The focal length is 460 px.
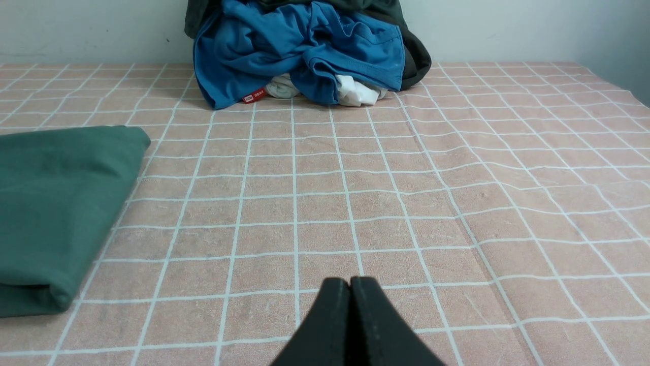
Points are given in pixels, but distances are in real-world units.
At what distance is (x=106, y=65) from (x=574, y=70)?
0.740 metres

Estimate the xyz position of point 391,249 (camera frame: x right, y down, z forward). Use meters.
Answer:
(0.045, 0.046, 0.369)

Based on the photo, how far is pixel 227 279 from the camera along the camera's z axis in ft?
1.099

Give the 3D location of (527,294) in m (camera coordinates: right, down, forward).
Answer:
(0.139, 0.074, 0.333)

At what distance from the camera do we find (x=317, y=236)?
37.8 centimetres

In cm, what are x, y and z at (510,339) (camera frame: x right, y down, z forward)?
(11.3, 9.6, 29.9)

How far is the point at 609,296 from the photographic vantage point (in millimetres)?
333

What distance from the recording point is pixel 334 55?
1.941 ft

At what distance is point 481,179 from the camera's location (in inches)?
18.24

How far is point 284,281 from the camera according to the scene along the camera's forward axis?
1.098 feet

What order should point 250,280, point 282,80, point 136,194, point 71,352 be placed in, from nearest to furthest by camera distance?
point 71,352 < point 250,280 < point 136,194 < point 282,80

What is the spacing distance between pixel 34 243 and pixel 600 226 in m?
0.443

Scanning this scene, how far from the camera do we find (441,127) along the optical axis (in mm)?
560

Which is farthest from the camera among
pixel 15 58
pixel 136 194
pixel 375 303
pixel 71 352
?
pixel 15 58

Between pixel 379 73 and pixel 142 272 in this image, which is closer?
pixel 142 272

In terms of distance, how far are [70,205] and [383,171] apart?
0.277m

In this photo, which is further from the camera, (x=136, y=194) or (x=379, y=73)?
(x=379, y=73)

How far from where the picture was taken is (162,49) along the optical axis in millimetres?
721

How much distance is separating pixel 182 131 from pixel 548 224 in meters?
0.394

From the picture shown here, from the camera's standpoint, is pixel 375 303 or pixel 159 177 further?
pixel 159 177

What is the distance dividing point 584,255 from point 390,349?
13.67 inches

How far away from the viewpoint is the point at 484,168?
18.95 inches

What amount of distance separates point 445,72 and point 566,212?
371 millimetres
